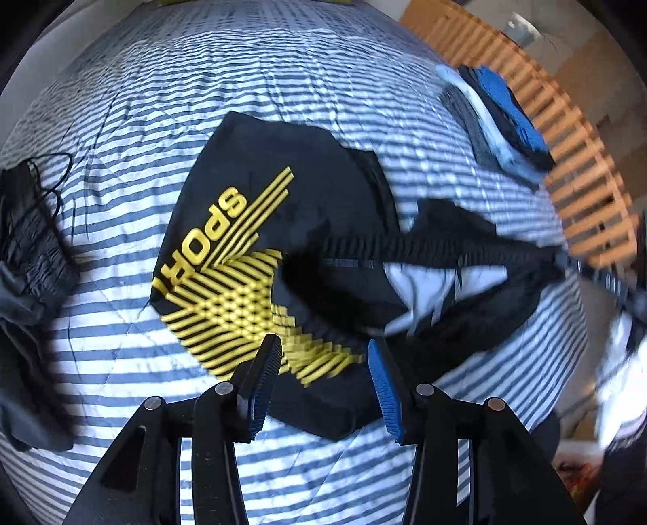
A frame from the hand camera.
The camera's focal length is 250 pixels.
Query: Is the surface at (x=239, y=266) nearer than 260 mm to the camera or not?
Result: Yep
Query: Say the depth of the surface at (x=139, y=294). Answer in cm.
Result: 17.7 cm
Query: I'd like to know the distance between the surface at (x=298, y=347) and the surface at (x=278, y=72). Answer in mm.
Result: 404 mm
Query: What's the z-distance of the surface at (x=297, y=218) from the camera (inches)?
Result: 9.2 in
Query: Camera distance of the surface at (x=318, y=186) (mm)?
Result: 249 mm
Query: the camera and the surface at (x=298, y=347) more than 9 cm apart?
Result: Yep
